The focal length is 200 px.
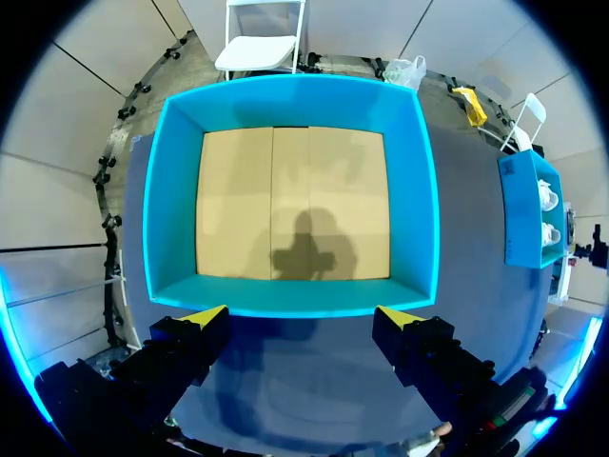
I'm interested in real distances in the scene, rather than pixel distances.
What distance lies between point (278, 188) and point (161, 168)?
0.20 metres

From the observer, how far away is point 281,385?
1.125 ft

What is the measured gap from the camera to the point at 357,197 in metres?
0.34

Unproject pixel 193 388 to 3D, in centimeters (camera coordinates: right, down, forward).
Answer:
(-27.9, 39.9, 34.2)

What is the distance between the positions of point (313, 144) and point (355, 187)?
4.26 inches

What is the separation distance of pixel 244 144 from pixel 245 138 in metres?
0.01

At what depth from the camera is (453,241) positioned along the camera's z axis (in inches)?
13.61

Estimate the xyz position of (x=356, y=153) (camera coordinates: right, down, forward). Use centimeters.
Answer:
(9.8, -14.5, 34.0)

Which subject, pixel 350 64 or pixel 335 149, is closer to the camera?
pixel 335 149

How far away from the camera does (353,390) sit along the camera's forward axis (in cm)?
34.4

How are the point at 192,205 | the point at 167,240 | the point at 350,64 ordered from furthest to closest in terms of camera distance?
the point at 350,64, the point at 192,205, the point at 167,240

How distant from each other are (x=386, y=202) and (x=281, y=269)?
0.22m

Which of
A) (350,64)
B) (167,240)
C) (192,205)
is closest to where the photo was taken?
(167,240)

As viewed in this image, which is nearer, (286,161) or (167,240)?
(167,240)

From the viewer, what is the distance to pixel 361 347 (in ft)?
1.13

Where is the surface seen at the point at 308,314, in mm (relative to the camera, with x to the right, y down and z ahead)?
(6, 88, 204)

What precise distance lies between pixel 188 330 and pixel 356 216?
314 mm

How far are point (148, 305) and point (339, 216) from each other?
0.46m

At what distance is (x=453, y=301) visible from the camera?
346 millimetres

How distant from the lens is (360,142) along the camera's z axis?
0.34 metres

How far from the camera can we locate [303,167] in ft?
1.11

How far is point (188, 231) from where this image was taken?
0.32m

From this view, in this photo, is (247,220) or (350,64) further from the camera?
(350,64)
